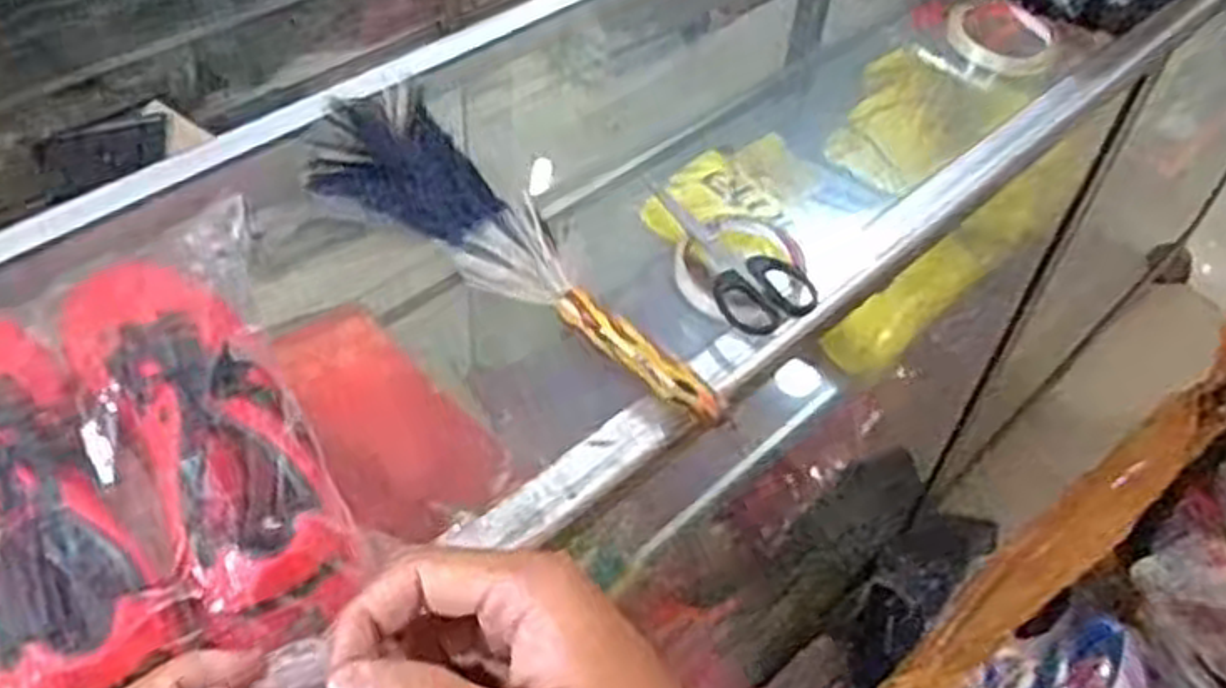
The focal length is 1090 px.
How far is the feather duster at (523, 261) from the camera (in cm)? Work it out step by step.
Opposite edges: (310, 157), (723, 404)
Physical span ≈ 29.2 cm
Span in the image = √((723 − 310)² + (404 − 157)²) = 481 px
Depth = focal length × physical span ÷ span in the image = 1090 × 29.2 ÷ 481 = 66.2 cm
